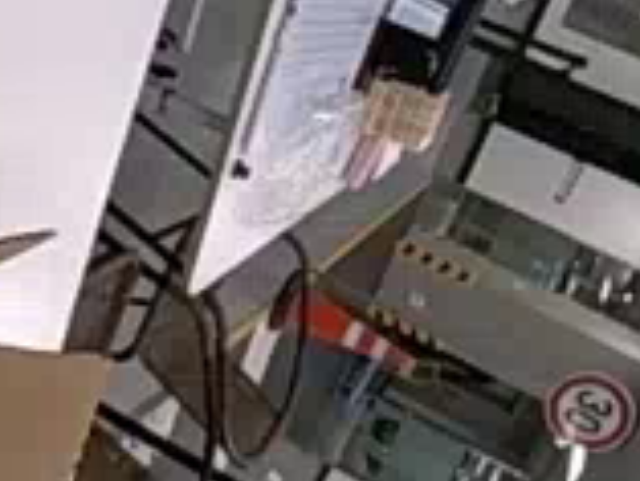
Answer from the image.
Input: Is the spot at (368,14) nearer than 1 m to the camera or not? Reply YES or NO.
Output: NO
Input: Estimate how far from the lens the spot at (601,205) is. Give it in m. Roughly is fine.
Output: 10.31 m
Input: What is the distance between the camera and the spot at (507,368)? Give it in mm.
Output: 8197 mm
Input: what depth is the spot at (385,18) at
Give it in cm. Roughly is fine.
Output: 140 cm
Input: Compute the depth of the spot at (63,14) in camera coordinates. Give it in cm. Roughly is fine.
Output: 46 cm
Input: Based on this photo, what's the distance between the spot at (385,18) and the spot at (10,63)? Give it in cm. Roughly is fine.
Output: 103 cm
